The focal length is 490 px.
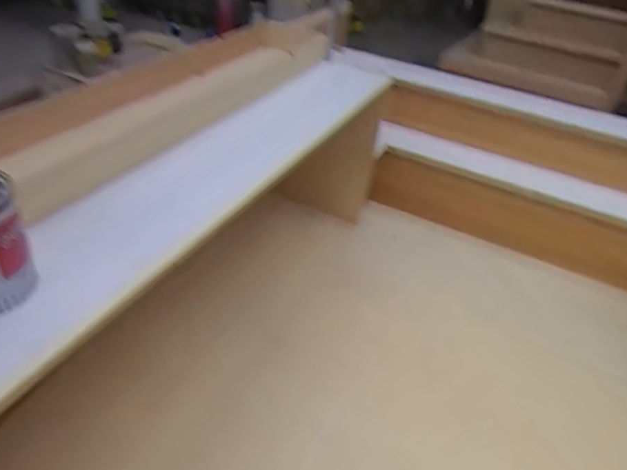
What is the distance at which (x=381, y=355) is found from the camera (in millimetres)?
1847

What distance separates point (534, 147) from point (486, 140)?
0.20m

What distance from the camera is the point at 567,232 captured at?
2353 mm

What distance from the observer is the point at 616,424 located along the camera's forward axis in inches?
74.10

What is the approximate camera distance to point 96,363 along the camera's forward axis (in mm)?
1372

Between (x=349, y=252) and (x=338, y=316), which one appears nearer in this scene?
(x=338, y=316)

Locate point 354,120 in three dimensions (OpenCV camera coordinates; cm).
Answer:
(17.0, -47.3, 205.0)

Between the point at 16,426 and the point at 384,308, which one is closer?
the point at 16,426

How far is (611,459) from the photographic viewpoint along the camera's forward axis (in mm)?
1763

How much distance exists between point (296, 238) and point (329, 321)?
395 millimetres

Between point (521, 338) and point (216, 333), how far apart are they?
4.370 feet

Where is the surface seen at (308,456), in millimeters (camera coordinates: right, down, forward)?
(-16, 692, 1536)

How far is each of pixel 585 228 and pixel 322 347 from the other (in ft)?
4.53

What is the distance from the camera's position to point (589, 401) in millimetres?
1974

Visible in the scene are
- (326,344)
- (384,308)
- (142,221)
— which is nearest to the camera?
(142,221)

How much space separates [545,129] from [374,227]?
0.82m

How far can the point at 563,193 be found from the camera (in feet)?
7.47

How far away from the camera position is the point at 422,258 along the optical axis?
7.393ft

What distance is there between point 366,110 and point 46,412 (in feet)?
5.05

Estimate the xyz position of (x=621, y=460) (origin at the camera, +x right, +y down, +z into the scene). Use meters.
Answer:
(1.065, 0.782, 1.764)

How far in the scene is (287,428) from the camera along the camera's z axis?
158.5cm

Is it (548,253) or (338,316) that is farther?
(548,253)

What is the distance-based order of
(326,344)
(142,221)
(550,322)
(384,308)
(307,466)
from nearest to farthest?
(142,221)
(307,466)
(326,344)
(384,308)
(550,322)
